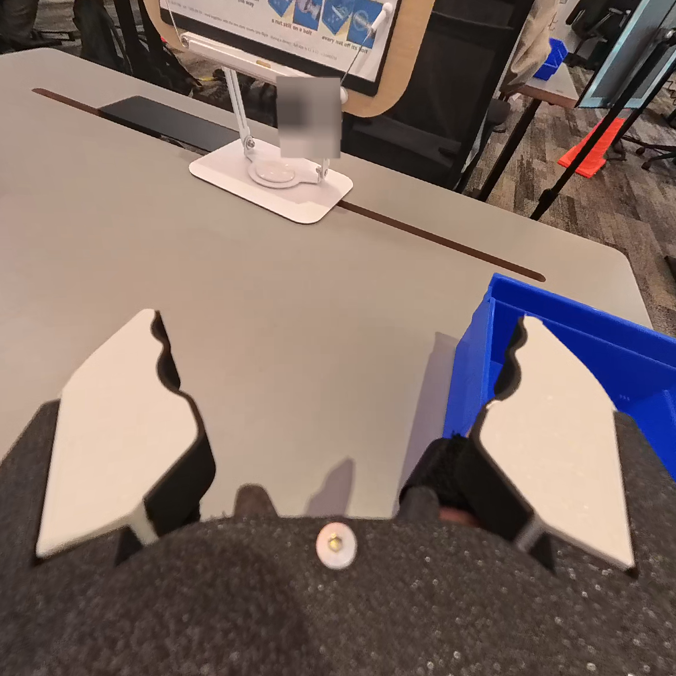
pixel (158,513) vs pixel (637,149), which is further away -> pixel (637,149)
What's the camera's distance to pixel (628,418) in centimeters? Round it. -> 8
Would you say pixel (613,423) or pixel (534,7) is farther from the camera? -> pixel (534,7)
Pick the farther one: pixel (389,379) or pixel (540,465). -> pixel (389,379)
